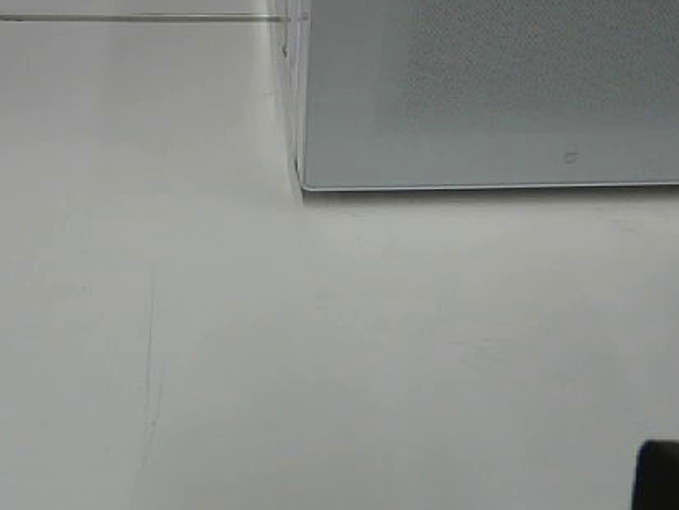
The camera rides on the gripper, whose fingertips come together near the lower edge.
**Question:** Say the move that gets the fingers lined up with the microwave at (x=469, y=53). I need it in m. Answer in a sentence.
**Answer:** To line the gripper up with the microwave at (x=469, y=53), it should move 0.102 metres right and 0.027 metres up.

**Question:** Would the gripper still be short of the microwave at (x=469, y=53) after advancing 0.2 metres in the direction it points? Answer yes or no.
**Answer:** Yes.

